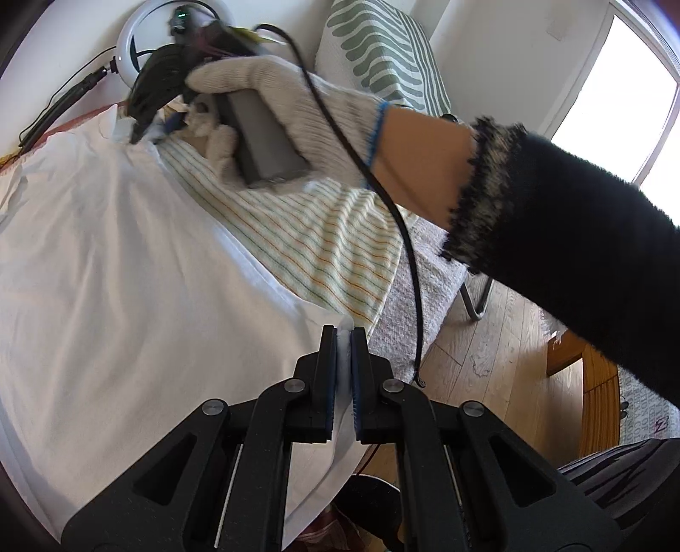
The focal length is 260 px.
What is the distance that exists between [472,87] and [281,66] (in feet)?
4.294

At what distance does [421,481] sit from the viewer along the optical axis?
41mm

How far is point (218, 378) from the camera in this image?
4.53 inches

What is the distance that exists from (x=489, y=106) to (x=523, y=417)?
133.3cm

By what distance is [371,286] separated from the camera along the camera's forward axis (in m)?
0.194

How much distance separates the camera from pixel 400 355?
16.9 centimetres

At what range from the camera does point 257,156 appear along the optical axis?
15.4 centimetres

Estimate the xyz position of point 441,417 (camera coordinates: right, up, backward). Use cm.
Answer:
(3.0, -4.6, -6.7)

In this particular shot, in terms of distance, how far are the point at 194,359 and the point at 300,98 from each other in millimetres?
164

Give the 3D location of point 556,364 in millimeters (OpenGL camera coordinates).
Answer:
(915, -410, -779)

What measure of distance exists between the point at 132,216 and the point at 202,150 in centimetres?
7.8

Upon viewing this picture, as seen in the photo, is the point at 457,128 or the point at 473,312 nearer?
the point at 457,128

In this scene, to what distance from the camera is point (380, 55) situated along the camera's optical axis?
20.15 inches

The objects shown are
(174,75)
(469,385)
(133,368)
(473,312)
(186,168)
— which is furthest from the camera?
(473,312)

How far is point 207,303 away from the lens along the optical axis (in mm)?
137

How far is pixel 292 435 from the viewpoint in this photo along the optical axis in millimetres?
63

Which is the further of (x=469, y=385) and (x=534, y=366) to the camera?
(x=534, y=366)

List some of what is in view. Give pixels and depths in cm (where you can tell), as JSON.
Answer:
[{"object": "wooden floor", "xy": [502, 361], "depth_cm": 73.9}, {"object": "striped cloth", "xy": [306, 238], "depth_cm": 20.5}, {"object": "dark fuzzy sleeve", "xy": [561, 238]}, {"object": "black cable", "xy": [400, 221]}]
